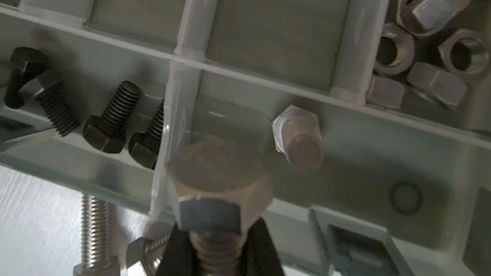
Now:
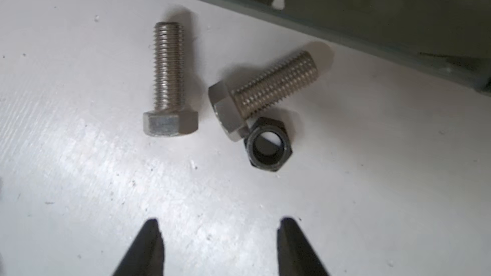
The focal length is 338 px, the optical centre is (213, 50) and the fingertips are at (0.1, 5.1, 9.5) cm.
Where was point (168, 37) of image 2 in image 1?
[92, 202]
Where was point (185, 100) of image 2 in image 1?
[111, 252]
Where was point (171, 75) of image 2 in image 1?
[97, 235]
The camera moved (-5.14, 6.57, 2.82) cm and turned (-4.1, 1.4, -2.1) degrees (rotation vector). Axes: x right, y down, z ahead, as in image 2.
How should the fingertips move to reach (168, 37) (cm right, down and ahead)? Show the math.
Match in image 1: (92, 202)
Lens distortion: small, but non-square pixels can throw off triangulation
Depth by eye ≈ 15.7 cm
Right of the camera = (x - centre x) * depth / focal length = (168 - 213) * 15.7 / 338 = -2.1 cm
Down from the camera = (y - centre y) * depth / focal length = (37 - 50) * 15.7 / 338 = -0.6 cm
From the fingertips = (right, down, depth) - fingertips = (-2.1, -0.6, 15.7) - (0.1, 5.1, 9.5) = (-2.2, -5.7, 6.2) cm
Would closing now pinch that exact spot? no
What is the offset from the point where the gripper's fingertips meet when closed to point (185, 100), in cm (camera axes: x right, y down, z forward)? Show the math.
Match in image 1: (111, 252)
Lens distortion: small, but non-square pixels can throw off triangulation
Depth by eye ≈ 16.0 cm
Right of the camera ≈ -1.4 cm
Down from the camera ≈ 2.2 cm
From the fingertips = (right, down, depth) - fingertips = (-1.4, 2.2, 16.0) - (0.1, 5.1, 9.5) = (-1.5, -2.9, 6.5) cm
Would closing now pinch that exact spot? no
